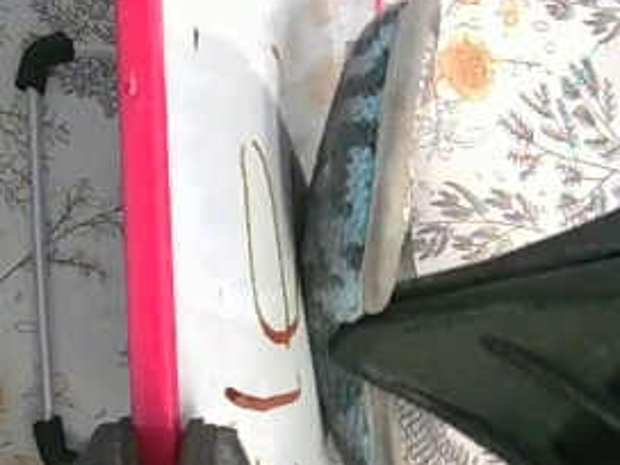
closer to camera: pixel [158, 219] or pixel [436, 69]?
Answer: Pixel [158, 219]
Please tell me the depth of pixel [532, 434] as seen from the camera.
Answer: Around 24.6 centimetres
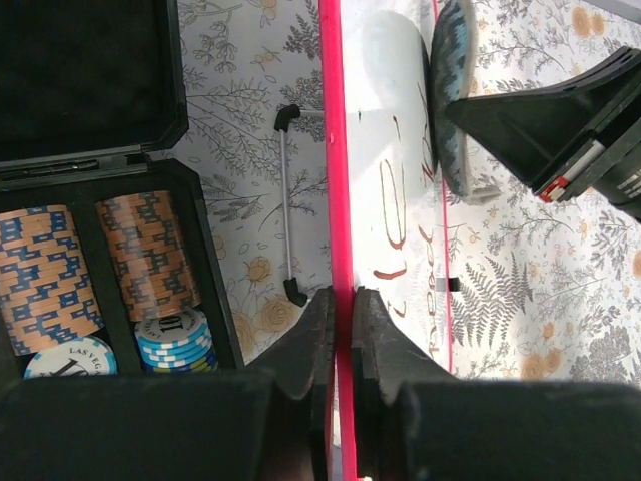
closer to camera: pixel [630, 141] or pixel [533, 461]?
Answer: Pixel [533, 461]
Please tell me the depth of pixel [141, 119] as seen from the camera.
Answer: Around 25.2 centimetres
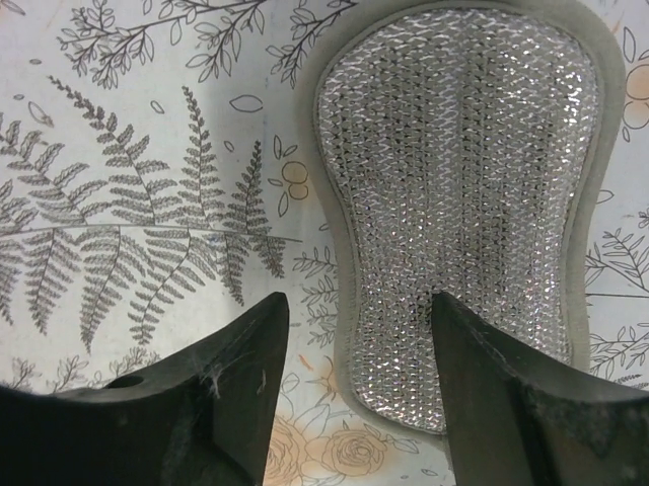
closer to camera: pixel [477, 350] or pixel [539, 219]?
Answer: Pixel [477, 350]
Please tell me the depth of pixel [556, 136] as seen from the camera.
Answer: Around 12.9 centimetres
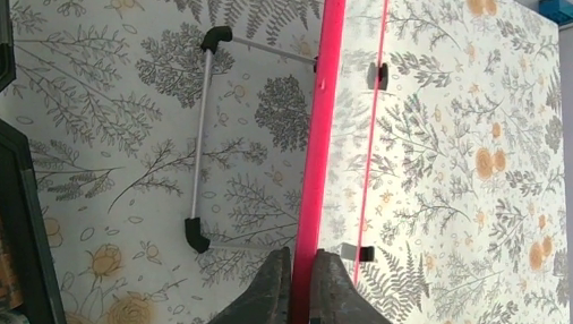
Please tell me the depth of pixel [118, 112] as seen from the camera.
Answer: Around 31.7 centimetres
